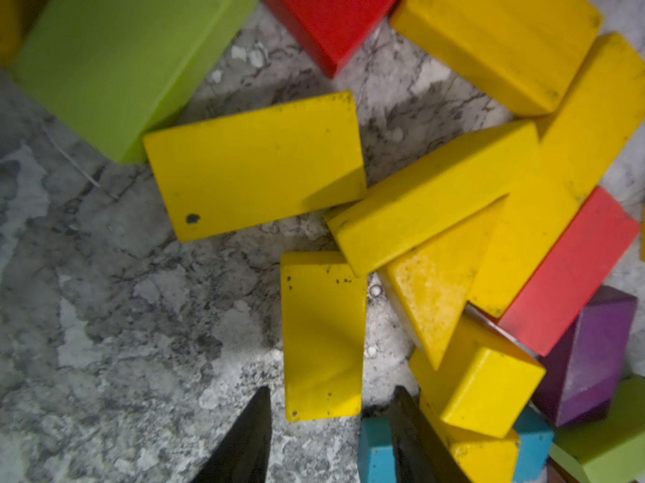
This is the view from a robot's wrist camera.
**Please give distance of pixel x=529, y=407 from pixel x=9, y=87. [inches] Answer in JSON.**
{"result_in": 9.1}

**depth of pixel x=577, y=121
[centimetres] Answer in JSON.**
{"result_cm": 8.5}

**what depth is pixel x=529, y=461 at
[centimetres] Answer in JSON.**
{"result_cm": 12.2}

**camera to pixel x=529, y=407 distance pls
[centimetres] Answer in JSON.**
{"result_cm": 13.1}

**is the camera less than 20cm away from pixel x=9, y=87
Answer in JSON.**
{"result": true}

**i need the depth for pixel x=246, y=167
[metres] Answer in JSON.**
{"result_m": 0.077}

